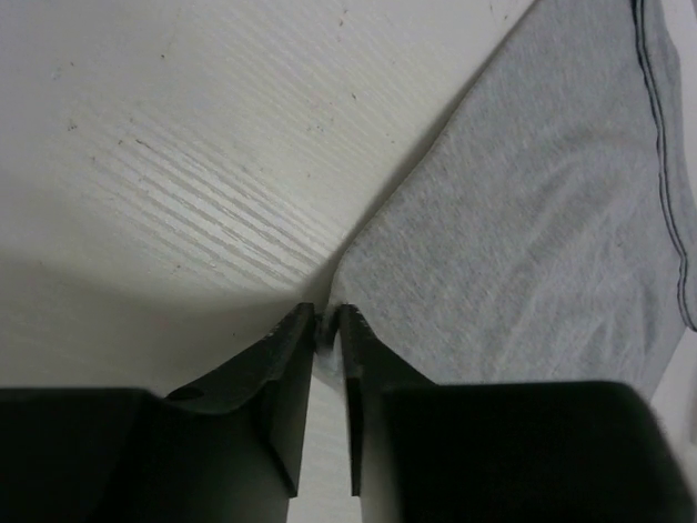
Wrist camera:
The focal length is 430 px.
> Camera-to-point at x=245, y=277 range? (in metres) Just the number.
0.139
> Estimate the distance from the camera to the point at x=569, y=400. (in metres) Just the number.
0.033
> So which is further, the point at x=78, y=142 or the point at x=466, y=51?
point at x=466, y=51
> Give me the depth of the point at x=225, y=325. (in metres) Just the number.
0.137
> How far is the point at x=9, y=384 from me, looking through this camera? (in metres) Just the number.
0.103
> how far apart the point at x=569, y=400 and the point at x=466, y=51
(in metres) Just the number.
0.187
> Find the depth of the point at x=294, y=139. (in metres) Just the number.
0.142
